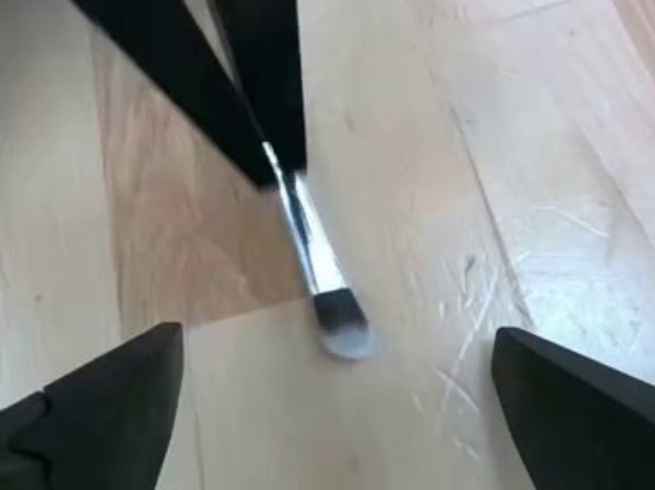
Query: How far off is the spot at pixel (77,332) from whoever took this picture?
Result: about 131 mm
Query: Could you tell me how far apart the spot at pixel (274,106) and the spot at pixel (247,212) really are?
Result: about 51 mm
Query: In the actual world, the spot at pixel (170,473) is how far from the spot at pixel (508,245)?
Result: about 89 mm
